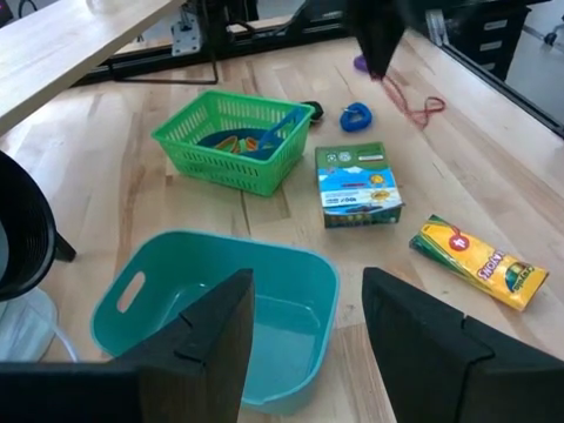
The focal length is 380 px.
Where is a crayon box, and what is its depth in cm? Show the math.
Pixel: (360, 197)
Opposite edges: (320, 188), (395, 181)
Apparent size = √((395 - 320)² + (188 - 181)²) = 75 px
Physical size ≈ 7.1 cm
Distance from the camera = focal length · physical size / apparent size = 380 · 7.1 / 75 = 36.0 cm
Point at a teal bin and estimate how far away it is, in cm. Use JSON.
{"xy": [185, 260], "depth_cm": 30.8}
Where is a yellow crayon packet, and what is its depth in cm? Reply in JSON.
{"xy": [511, 280], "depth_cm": 27.9}
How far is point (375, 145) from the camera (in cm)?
40.5
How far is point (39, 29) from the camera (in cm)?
45.1
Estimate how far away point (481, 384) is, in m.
0.056
